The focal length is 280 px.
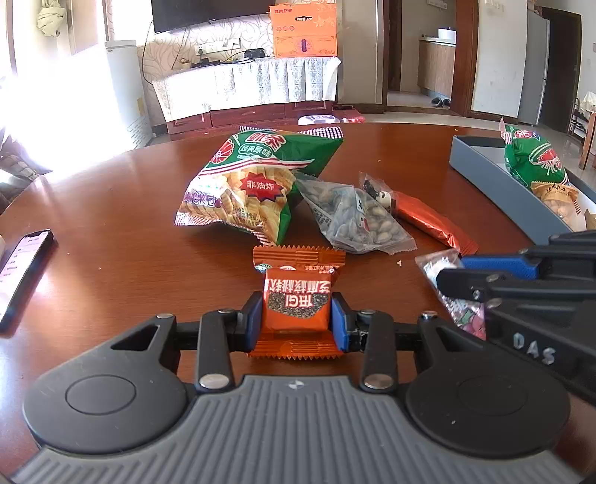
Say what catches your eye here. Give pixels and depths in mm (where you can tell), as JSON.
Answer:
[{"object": "long orange bar", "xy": [428, 219], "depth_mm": 219}, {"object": "small orange snack packet", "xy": [297, 303], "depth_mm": 137}, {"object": "green cracker bag", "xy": [254, 178], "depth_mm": 195}, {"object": "draped cabinet", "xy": [254, 85], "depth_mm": 1593}, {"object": "brown table", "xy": [111, 209], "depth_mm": 294}, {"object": "phone", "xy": [25, 267]}]

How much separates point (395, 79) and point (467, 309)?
3.772m

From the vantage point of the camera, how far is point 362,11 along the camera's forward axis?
1.598 m

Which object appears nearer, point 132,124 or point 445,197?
point 445,197

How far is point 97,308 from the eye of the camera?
0.176m

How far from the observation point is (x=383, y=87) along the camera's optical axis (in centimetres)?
204.0

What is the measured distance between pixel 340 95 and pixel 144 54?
5.467 ft

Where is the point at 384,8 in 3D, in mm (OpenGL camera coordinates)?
(688, 1788, -1570)

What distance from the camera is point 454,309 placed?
0.152 meters

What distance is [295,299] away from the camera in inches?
5.45

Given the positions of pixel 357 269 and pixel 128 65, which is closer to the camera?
pixel 357 269

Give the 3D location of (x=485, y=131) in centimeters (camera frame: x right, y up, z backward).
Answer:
(40.9, 22.4, -47.1)

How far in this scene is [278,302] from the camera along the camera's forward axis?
0.138 meters

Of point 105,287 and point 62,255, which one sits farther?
point 62,255

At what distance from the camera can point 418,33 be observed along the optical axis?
104.72 inches

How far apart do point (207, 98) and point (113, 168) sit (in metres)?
1.469

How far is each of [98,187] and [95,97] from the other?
5.013 ft

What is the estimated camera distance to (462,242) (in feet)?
0.657
